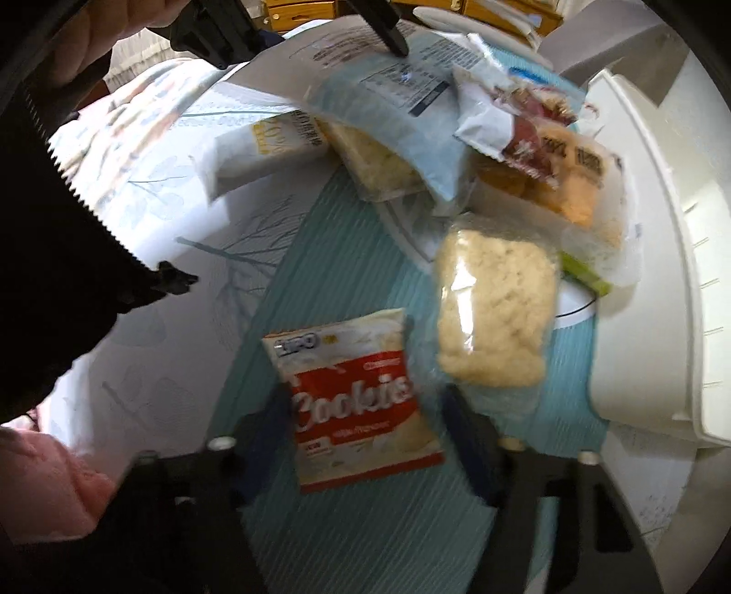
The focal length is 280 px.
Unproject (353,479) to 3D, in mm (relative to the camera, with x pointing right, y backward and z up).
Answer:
(-6, -121, -81)

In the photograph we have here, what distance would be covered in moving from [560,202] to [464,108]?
0.066m

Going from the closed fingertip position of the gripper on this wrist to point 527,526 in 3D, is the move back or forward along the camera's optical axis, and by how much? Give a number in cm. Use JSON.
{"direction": "back", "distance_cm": 8.6}

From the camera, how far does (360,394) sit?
0.128 m

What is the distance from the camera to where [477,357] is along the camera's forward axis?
4.48 inches

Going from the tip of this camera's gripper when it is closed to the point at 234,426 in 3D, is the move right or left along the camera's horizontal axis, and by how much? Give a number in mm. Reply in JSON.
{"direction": "left", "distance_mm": 72}

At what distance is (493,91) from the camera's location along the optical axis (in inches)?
3.81

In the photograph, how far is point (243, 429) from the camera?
8.4cm

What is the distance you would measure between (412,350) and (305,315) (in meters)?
0.057

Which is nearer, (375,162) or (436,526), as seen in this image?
(436,526)

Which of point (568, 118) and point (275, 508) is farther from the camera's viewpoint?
point (568, 118)

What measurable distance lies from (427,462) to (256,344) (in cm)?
10.7

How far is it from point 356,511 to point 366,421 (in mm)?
51

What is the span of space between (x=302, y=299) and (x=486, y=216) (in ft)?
0.348

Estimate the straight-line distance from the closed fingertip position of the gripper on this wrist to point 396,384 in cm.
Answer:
1.4

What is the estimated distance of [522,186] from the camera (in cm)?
11.5

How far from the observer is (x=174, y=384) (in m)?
0.134

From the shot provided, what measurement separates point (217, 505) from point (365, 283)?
12.0 cm

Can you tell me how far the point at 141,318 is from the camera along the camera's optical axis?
0.143m

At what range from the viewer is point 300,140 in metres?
0.159

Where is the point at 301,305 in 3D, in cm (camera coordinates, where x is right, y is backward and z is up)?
(-3.4, -14.4, 0.4)

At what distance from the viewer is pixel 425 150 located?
108 millimetres

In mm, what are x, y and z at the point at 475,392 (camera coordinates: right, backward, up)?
(56, -131, -40)

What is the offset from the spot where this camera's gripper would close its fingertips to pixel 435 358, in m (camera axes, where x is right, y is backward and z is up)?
(0.033, -0.007, 0.014)
